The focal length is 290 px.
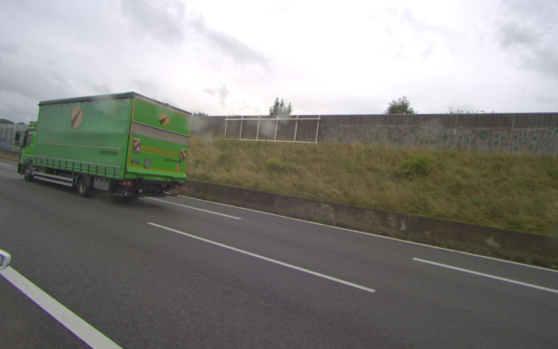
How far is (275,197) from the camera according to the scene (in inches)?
576

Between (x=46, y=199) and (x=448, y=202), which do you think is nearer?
(x=46, y=199)

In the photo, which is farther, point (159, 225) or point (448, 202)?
point (448, 202)

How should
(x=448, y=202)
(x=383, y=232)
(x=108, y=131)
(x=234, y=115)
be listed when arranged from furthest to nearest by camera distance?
(x=234, y=115) → (x=448, y=202) → (x=383, y=232) → (x=108, y=131)

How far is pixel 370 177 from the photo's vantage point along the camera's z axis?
17170mm

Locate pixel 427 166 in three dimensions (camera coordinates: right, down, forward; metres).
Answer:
(8.51, -0.89, 16.59)

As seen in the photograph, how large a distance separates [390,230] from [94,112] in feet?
40.4

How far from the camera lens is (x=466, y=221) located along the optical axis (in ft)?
43.1

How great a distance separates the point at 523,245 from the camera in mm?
9894

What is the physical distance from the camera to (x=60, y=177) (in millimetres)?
11964

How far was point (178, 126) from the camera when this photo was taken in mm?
10279

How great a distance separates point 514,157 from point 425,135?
5265 mm

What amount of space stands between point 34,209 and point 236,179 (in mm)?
12831

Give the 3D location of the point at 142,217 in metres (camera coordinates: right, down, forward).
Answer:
(-4.08, 1.00, 8.50)

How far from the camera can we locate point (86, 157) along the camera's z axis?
427 inches

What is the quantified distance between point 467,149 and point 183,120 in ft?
54.3

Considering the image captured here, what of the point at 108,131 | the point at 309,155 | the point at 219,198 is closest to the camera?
the point at 108,131

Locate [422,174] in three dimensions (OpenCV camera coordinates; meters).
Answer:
(8.16, -0.41, 16.50)

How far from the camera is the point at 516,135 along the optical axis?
17429mm

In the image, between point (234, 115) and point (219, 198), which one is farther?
point (234, 115)

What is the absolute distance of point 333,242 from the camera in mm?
8439

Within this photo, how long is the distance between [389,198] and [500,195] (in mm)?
5001

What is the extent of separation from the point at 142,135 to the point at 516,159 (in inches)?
738
